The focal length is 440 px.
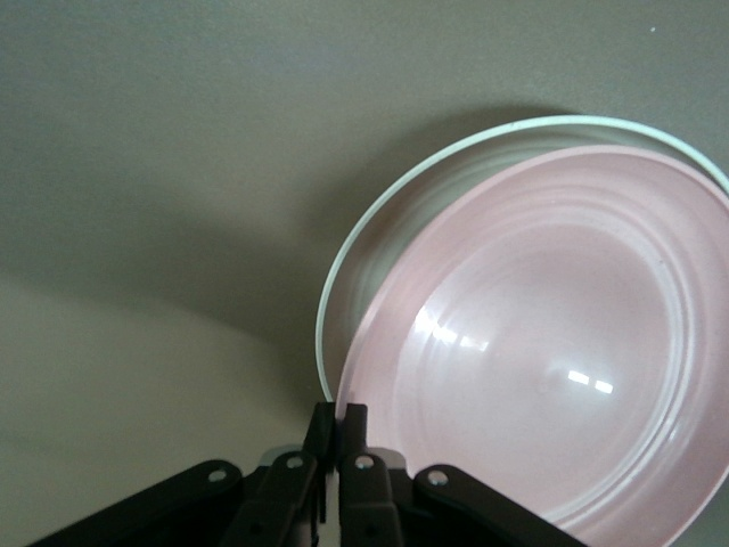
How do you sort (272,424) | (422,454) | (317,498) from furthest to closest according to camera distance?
(272,424) → (422,454) → (317,498)

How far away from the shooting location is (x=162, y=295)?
20.9 cm

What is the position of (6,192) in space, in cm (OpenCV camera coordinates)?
(-15.6, -3.7, 18.9)

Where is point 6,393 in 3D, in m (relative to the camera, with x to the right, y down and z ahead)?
(-0.189, 0.060, 0.229)

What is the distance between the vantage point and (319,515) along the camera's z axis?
12.9 centimetres

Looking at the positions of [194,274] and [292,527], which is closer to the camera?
[292,527]

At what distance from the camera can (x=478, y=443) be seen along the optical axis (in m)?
0.200

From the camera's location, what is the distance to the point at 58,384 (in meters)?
0.227

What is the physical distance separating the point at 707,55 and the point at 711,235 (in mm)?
70

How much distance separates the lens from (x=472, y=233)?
164 millimetres

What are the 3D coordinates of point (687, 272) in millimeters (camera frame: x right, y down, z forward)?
(133, -2, 182)

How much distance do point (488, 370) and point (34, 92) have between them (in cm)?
21.8

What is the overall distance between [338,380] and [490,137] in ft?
0.433

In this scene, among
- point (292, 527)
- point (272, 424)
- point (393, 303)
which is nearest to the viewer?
point (292, 527)

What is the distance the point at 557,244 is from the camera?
175 mm

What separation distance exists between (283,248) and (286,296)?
24 mm

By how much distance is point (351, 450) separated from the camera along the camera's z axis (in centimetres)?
12.7

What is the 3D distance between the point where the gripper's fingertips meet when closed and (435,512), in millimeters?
65

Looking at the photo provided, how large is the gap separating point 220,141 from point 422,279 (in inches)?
3.96

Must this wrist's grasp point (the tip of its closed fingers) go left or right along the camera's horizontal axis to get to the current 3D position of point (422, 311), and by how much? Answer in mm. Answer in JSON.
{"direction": "right", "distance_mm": 32}

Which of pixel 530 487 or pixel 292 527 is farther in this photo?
pixel 530 487

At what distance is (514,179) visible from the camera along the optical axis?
15.3cm

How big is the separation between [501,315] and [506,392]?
0.125 feet

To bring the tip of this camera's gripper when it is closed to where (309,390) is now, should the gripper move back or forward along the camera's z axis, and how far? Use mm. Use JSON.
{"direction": "forward", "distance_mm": 65}

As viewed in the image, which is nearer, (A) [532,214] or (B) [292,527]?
(B) [292,527]

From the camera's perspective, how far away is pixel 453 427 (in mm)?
195

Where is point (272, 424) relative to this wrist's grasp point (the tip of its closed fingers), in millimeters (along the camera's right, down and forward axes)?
(-41, 17, 74)
